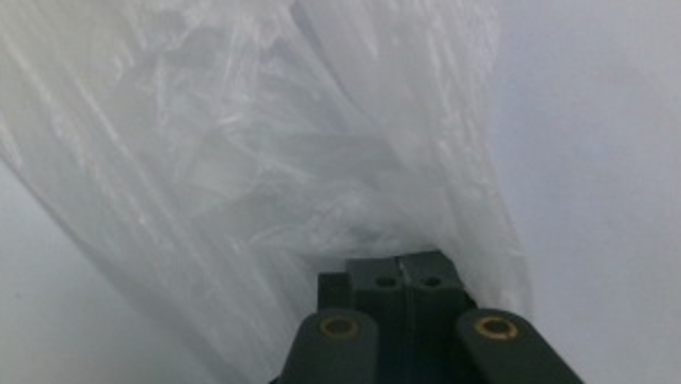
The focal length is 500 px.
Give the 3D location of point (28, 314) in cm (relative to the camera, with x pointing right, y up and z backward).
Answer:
(-6.3, -2.5, -9.9)

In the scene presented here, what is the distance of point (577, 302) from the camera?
0.118m

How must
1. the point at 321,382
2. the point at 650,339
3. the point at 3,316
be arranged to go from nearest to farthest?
the point at 321,382
the point at 3,316
the point at 650,339

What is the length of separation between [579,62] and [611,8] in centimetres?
2.0

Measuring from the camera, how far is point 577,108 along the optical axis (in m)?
0.126

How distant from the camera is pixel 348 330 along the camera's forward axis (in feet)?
0.236

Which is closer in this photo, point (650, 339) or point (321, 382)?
point (321, 382)

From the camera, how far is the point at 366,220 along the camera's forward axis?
109 mm

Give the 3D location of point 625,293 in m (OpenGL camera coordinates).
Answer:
(0.070, -0.025, -0.119)

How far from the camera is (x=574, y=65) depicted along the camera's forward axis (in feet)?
0.420

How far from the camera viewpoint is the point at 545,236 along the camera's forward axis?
0.120 meters

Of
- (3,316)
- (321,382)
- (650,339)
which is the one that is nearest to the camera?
(321,382)

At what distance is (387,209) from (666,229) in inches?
2.89

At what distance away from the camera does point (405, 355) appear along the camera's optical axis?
0.260 ft

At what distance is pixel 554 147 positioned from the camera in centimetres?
12.3

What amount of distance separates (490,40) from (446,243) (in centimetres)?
4.5

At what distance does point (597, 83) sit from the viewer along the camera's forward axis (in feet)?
0.421

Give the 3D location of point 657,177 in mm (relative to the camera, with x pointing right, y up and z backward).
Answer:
(82, 4, -128)

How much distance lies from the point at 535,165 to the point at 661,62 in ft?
0.157

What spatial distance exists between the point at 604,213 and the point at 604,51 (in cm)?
4.3

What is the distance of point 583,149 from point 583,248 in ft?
0.080

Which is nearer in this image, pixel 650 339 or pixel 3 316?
pixel 3 316

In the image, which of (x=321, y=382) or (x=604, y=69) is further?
(x=604, y=69)
